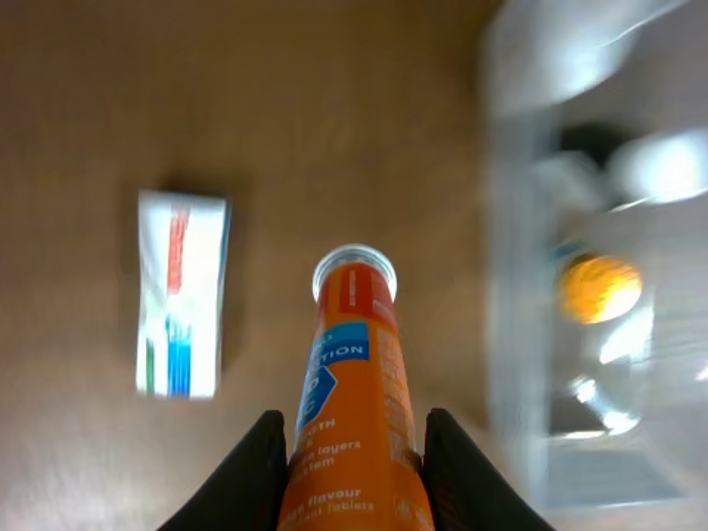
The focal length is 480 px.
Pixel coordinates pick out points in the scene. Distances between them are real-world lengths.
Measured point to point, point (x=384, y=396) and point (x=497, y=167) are 9.7 in apart.
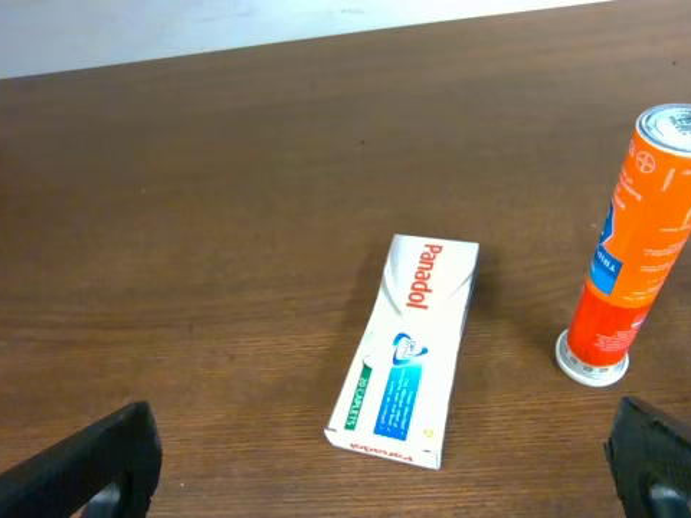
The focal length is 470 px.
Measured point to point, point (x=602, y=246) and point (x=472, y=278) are 3.3 in apart.
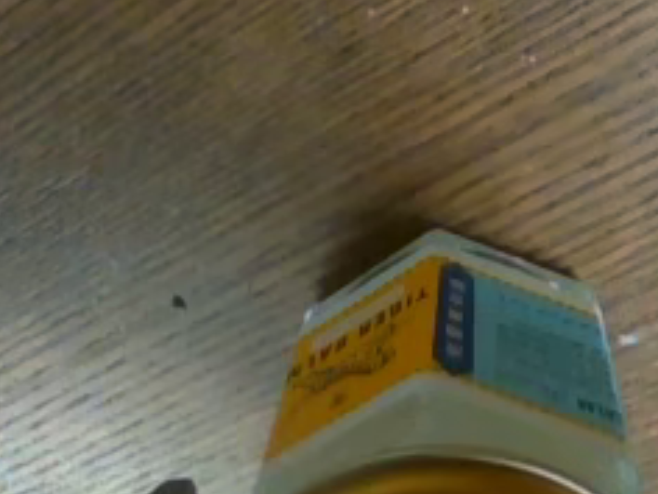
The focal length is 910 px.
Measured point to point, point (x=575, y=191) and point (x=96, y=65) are 2.4 in apart.
